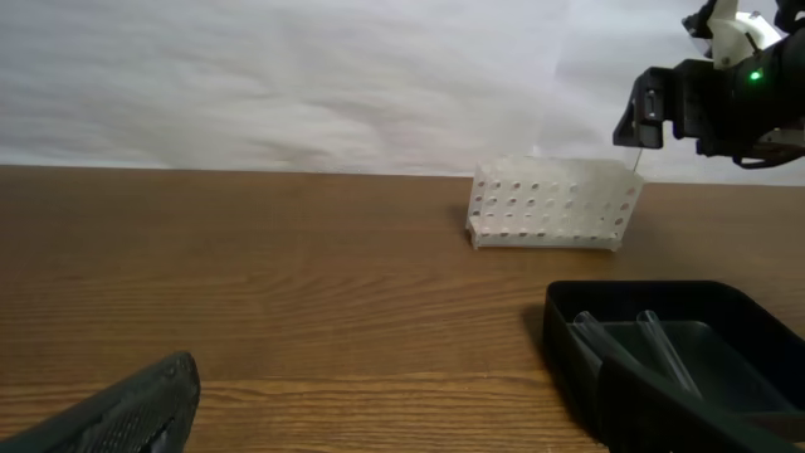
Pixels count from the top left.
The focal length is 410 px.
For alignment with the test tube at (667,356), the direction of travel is right.
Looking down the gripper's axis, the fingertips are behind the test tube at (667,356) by 0.20 m.
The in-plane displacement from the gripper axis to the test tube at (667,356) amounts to 0.22 m right and 0.17 m down.
